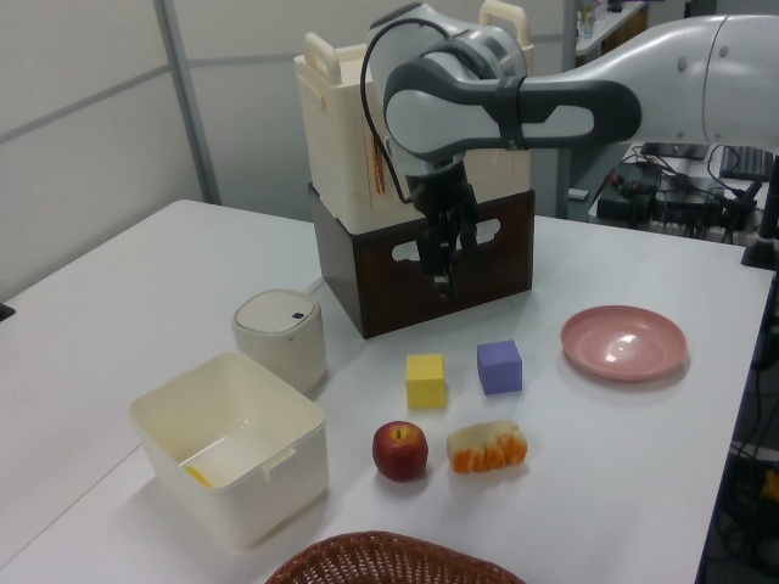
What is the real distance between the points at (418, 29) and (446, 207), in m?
0.21
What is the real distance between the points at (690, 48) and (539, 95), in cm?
13.0
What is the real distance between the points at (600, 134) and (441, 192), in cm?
27.3
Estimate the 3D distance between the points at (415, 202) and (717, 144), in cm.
37.7
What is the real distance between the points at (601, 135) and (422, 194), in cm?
29.1
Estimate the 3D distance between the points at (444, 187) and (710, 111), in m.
0.34
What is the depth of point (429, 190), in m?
0.91
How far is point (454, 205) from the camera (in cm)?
91.8
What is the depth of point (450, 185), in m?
0.91
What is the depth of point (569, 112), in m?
0.66
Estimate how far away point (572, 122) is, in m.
0.67
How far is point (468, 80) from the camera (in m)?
0.71
